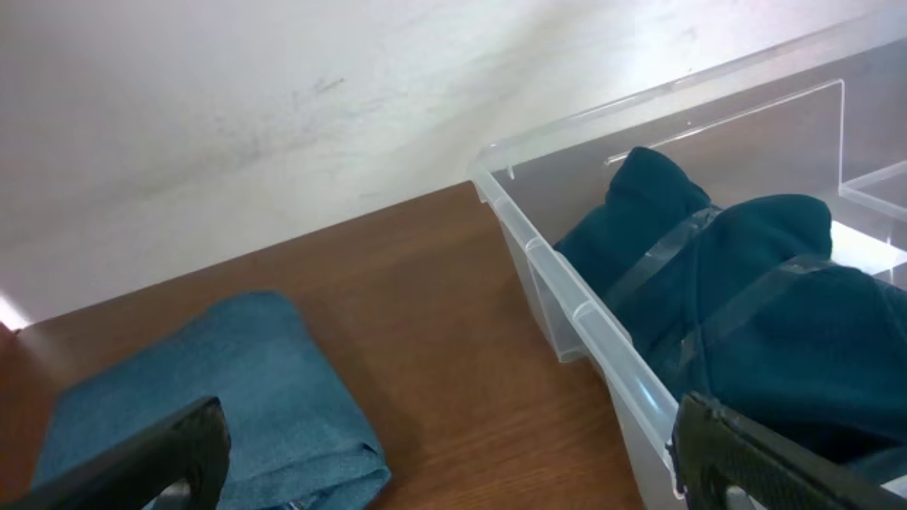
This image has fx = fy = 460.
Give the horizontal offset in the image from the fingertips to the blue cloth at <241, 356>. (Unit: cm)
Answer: 15.5 cm left
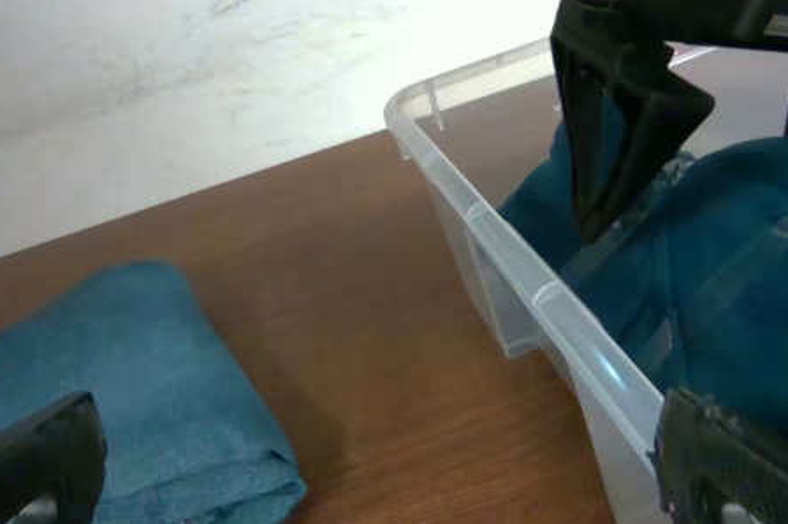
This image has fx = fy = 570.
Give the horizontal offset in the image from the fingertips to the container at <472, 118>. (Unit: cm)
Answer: 4.9 cm right
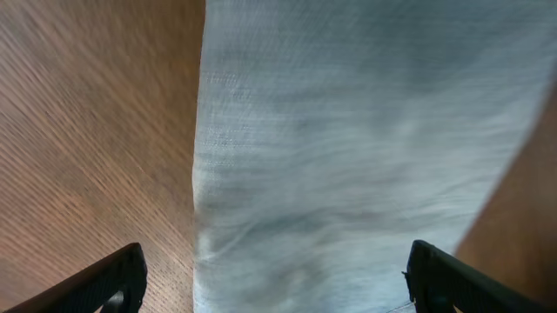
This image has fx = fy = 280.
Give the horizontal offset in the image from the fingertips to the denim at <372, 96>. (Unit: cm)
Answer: 5.0 cm right
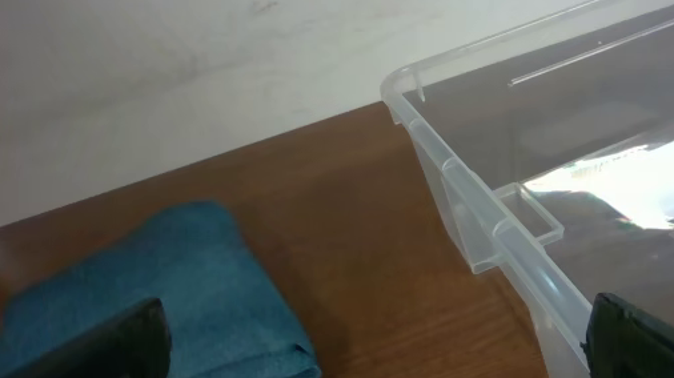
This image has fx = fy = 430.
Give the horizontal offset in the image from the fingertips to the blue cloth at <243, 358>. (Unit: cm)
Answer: 8.1 cm left
